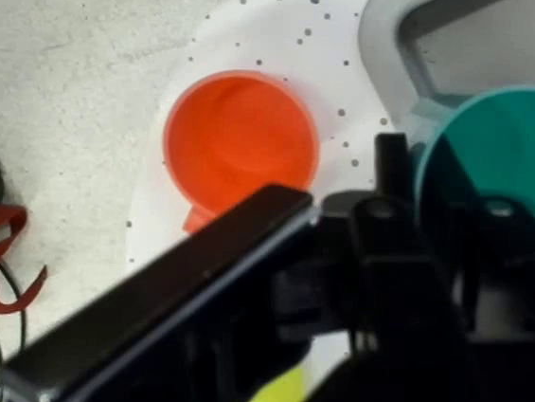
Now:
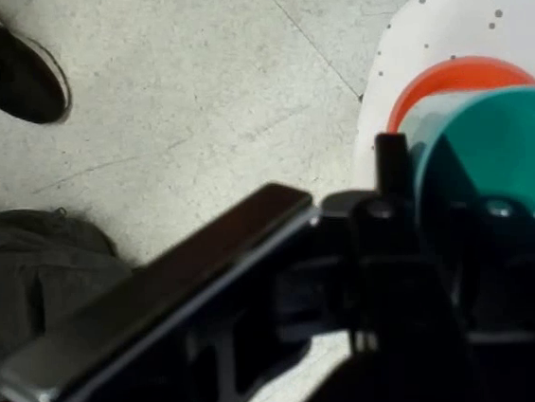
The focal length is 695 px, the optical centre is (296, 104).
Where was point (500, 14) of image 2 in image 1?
[309, 33]
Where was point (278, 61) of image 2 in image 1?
out of view
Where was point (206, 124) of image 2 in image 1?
[88, 35]
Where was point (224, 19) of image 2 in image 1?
out of view
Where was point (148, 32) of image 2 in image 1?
out of view
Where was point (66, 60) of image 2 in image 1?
out of view
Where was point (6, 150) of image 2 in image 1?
out of view
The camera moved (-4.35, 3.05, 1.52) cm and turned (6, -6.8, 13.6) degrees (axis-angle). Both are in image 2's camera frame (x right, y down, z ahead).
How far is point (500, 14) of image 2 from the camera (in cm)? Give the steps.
Same point in image 1: (309, 33)
Lens distortion: small
With the camera's turn undone = (309, 33) rotated by (-6, 6.8, -13.6) degrees = (383, 94)
Disparity in x = 383 - 500 = -117 px
Pixels from centre = 383 - 296 = 87 px
Depth = (focal length * move right - pixels from centre * move ahead) / disparity = (695 * (-4.35) - 87 * 1.52) / (-117) = (-3023.25 - 132.24) / (-117) = -3155.49 / (-117) = 27.0 cm
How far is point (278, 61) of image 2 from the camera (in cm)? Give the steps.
Same point in image 1: out of view, so can't triangulate
Estimated depth ~ 82.7 cm
